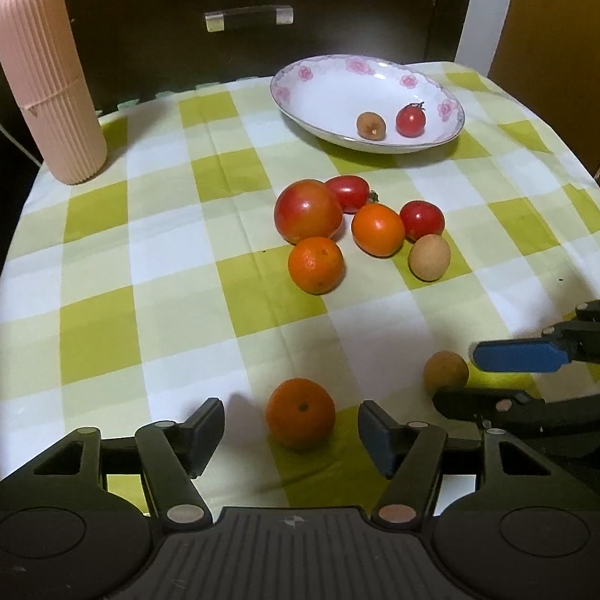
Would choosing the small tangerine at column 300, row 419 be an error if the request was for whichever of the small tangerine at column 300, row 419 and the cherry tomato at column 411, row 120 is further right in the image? yes
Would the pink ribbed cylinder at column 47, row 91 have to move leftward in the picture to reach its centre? no
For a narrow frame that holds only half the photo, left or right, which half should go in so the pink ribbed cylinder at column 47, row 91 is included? left
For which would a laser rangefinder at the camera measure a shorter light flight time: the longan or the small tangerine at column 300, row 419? the small tangerine
